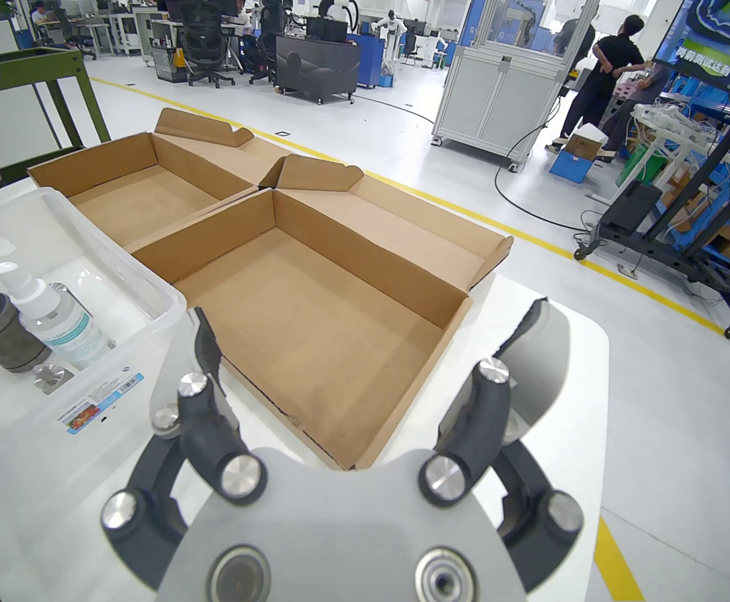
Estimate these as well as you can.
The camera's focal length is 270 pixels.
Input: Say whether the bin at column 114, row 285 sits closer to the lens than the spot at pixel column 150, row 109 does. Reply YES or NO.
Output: YES
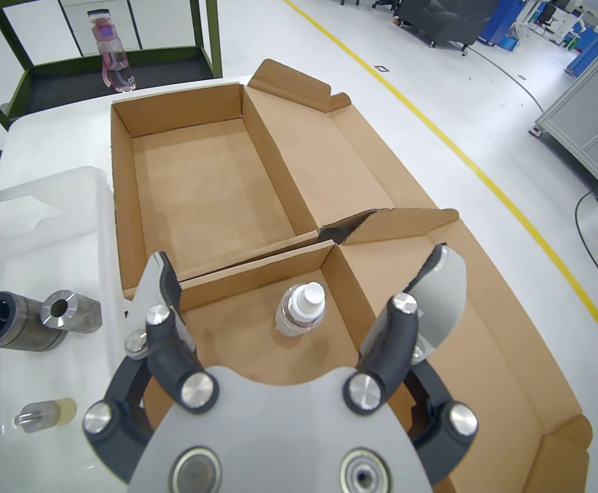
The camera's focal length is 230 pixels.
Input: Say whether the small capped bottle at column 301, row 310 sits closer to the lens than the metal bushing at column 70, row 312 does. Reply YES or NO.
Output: YES
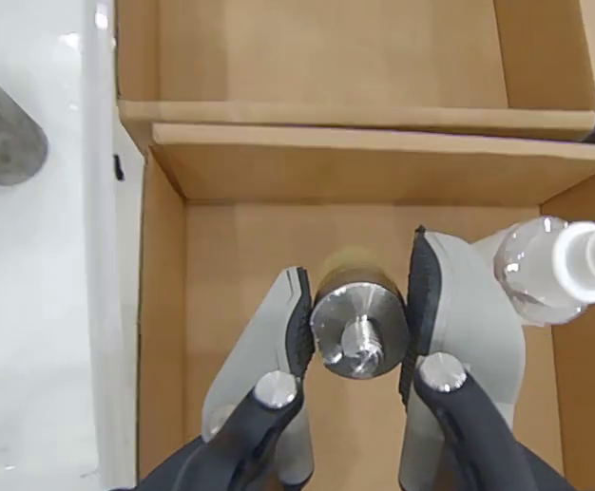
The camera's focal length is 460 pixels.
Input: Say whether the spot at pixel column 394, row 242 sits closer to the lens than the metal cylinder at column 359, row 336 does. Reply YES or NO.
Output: NO
